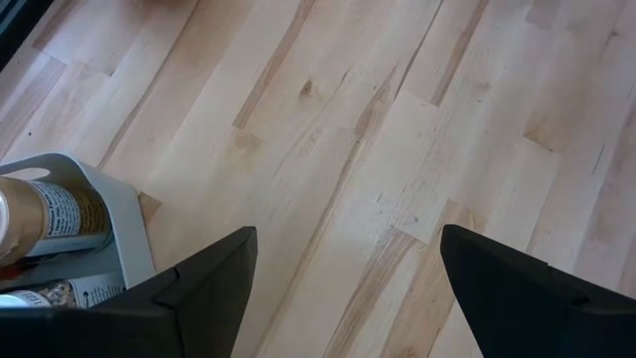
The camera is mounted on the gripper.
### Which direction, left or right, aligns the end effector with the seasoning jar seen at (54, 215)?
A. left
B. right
A. left

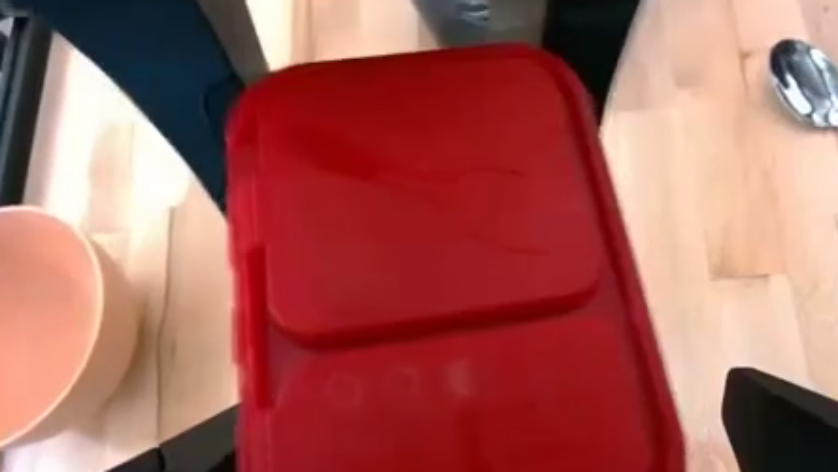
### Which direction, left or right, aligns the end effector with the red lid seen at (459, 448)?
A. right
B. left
B. left

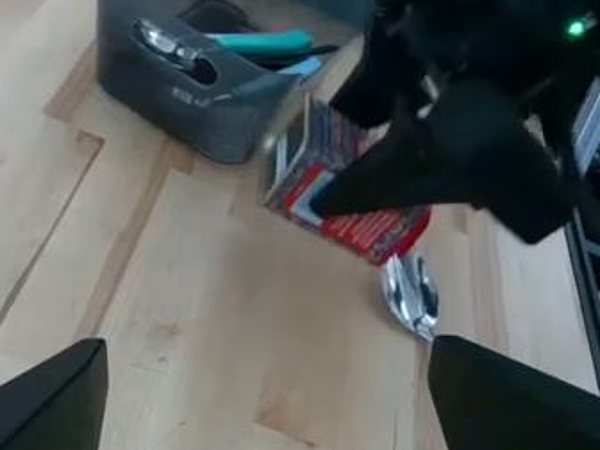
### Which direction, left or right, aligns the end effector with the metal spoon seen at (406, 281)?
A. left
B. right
B. right

